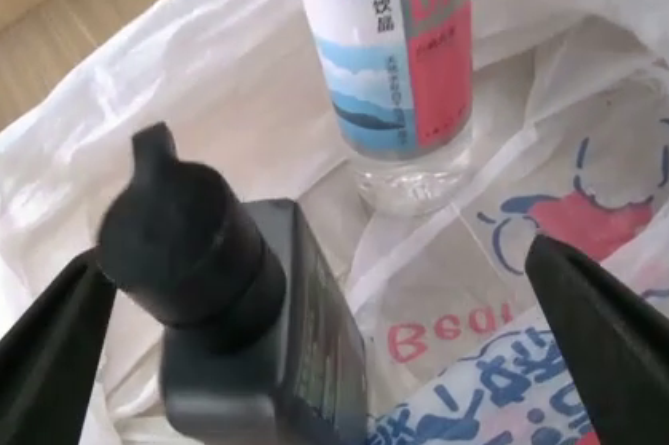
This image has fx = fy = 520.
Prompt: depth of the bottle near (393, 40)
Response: 16.3 cm

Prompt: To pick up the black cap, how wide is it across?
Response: 2.9 cm

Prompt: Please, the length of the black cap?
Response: 4.3 cm

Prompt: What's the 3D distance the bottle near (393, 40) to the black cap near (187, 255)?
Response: 10.8 cm

